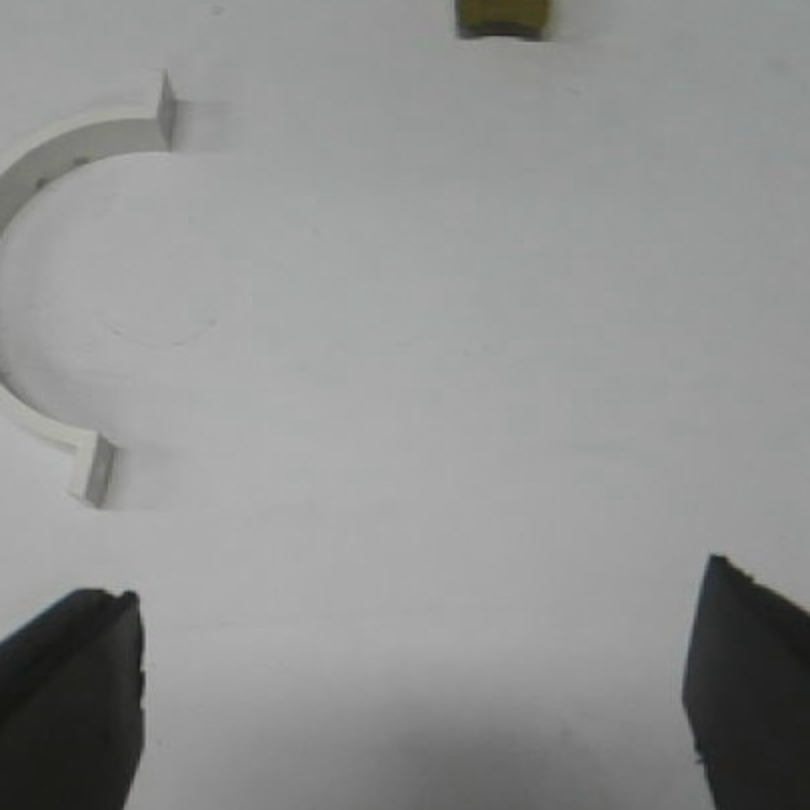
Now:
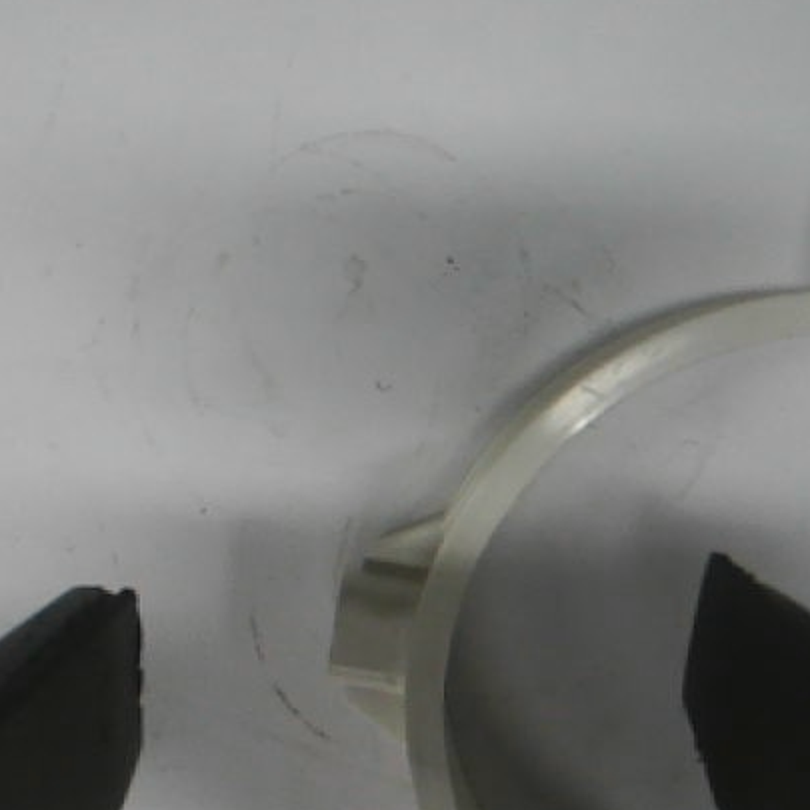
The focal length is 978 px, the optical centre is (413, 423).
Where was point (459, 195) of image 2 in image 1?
[3, 102]
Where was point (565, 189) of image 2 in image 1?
[50, 100]
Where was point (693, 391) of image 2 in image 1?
[104, 176]
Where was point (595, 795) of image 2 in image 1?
[52, 349]
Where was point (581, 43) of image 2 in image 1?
[60, 49]
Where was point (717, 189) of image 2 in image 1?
[116, 100]
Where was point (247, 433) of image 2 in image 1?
out of view
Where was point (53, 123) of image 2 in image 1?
out of view
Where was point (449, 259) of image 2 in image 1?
out of view
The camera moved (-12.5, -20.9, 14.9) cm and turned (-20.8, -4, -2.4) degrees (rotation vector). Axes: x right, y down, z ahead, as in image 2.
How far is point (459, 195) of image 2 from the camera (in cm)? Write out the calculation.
Same point in image 1: (3, 102)
Lens distortion: small
With the camera's turn undone = (3, 102) rotated by (20.8, 4, 2.4) degrees = (26, -370)
Disparity in y = -370 - 195 = -565 px
Pixels from centre = -370 - 423 = -793 px
Depth = (focal length · move down - pixels from centre · move ahead) / disparity = (978 · (-20.9) - (-793) · 14.9) / (-565) = (-20440.2 - (-11815.7)) / (-565) = -8624.5 / (-565) = 15.3 cm
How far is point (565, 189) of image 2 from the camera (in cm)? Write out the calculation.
Same point in image 1: (50, 100)
Lens distortion: small
With the camera's turn undone = (50, 100) rotated by (20.8, 4, 2.4) degrees = (80, -373)
Disparity in y = -373 - 189 = -562 px
Pixels from centre = -373 - 423 = -796 px
Depth = (focal length · move down - pixels from centre · move ahead) / disparity = (978 · (-20.9) - (-796) · 14.9) / (-562) = (-20440.2 - (-11860.4)) / (-562) = -8579.8 / (-562) = 15.3 cm
